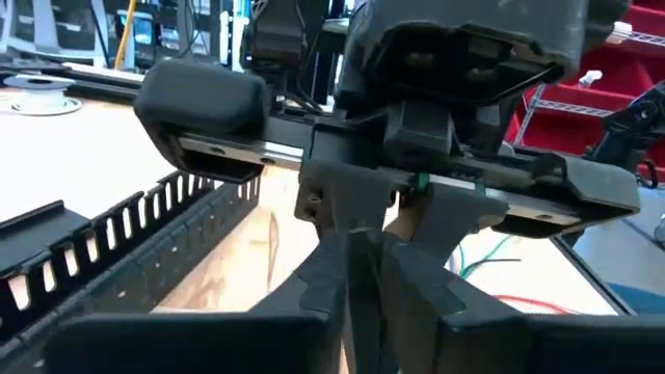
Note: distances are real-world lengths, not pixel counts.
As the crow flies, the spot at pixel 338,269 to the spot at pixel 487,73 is 7.4 cm.
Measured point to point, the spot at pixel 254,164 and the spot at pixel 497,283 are 24.6 cm apart.
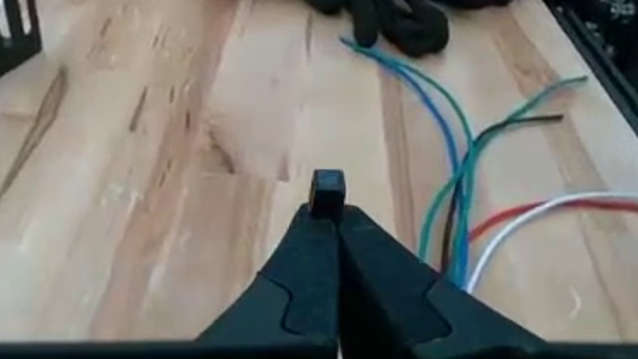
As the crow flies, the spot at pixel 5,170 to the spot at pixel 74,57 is 9.0 cm.
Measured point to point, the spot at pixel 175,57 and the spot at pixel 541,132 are 20.0 cm apart.
